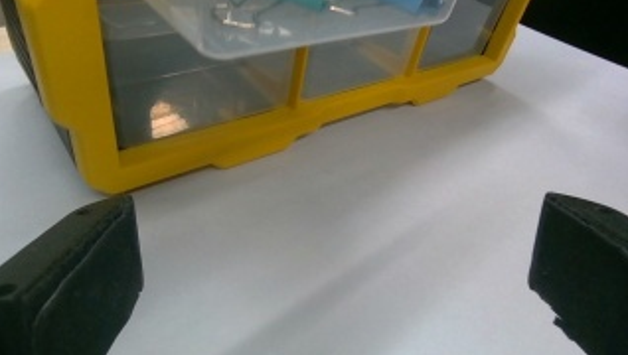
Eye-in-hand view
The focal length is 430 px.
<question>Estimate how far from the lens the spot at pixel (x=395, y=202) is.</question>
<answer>It's roughly 275 millimetres from the lens.</answer>
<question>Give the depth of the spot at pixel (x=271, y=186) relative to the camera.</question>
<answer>Looks like 263 millimetres.</answer>
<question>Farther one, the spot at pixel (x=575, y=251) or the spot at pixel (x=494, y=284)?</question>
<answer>My answer is the spot at pixel (x=494, y=284).</answer>
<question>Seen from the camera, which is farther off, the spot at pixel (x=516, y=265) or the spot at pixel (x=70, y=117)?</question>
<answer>That would be the spot at pixel (x=516, y=265).</answer>
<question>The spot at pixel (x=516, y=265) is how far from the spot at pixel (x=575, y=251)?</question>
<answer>Looks like 185 millimetres.</answer>
